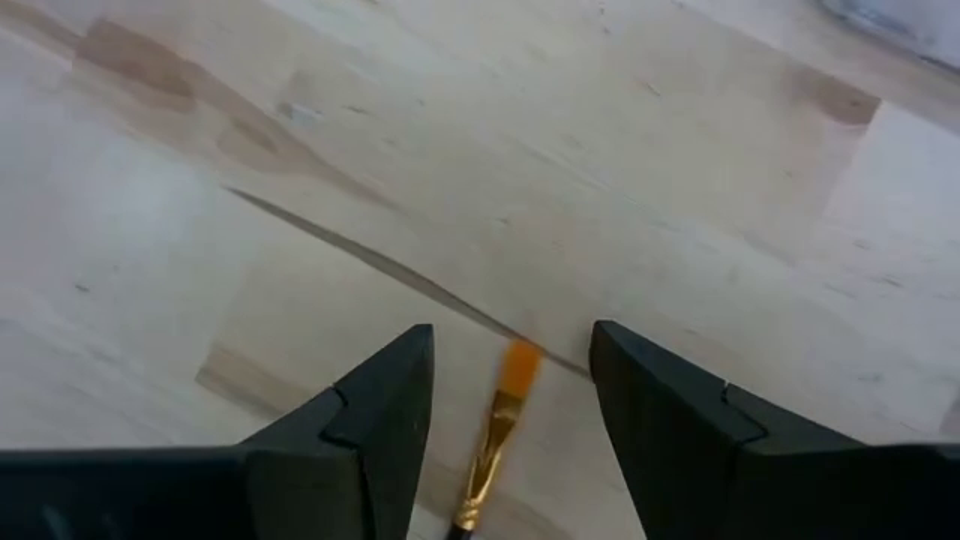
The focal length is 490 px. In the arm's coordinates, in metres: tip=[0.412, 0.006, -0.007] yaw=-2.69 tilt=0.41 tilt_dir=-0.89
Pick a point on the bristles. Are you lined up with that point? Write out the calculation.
Bristles: pixel (519, 369)
Where the gripper would land: (526, 348)
Offset right in the picture: about -0.001 m
Offset up in the picture: about -0.005 m
Picture right, in the arm's axes = (cos(yaw), sin(yaw)) = (cos(-2.69), sin(-2.69)) = (-0.900, -0.436)
Picture up, in the arm's axes = (-sin(yaw), cos(yaw)) = (0.436, -0.900)
Move = offset right * picture right + offset up * picture up = -0.001 * (-0.900, -0.436) + (-0.005) * (0.436, -0.900) = (-0.001, 0.005) m
New position = tip + move = (0.412, 0.006) + (-0.001, 0.005) = (0.411, 0.011) m
Length of the move = sqrt((-0.001)^2 + 0.005^2) = 0.005 m
Lined up (within 0.02 m)? 0.005 < 0.02, so yes
